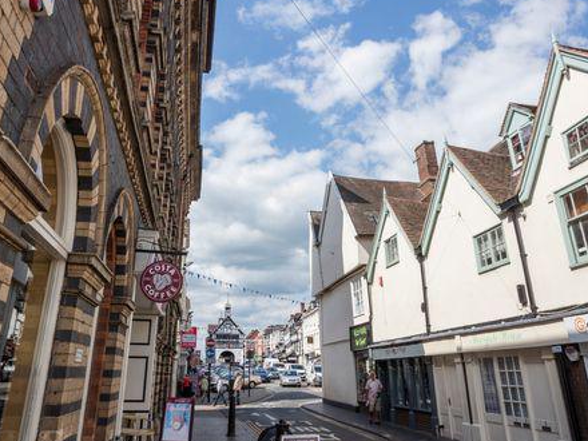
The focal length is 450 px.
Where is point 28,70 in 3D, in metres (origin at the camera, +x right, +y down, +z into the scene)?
(-1.85, -1.05, 3.06)

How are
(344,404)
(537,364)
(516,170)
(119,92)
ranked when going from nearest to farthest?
(119,92) < (537,364) < (516,170) < (344,404)

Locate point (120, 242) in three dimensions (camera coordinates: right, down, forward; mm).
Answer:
(-2868, 358, 7401)

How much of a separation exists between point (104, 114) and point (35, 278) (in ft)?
6.54

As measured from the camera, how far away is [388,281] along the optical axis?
60.0 feet

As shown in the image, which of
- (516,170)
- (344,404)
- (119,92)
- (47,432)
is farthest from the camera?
(344,404)

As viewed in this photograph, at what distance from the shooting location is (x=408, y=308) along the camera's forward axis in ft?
54.4

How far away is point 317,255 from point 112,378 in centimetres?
2131

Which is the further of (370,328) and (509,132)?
(370,328)

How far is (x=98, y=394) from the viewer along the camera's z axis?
6782mm

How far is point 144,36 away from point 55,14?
495 cm

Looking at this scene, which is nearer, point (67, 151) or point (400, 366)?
point (67, 151)

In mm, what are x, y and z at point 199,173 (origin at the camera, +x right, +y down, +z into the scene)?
(-6549, -3315, 31008)

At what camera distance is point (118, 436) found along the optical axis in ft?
25.9

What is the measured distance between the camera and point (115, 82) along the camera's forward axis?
5.59 m

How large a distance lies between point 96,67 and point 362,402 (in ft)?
61.5

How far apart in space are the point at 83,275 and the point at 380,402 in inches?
610

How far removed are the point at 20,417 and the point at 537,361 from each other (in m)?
10.3

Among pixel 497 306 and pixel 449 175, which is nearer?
pixel 497 306

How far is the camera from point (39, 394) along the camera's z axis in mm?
4373

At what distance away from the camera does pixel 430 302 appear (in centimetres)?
1512

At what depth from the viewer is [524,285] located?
434 inches

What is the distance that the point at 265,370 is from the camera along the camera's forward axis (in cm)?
5190
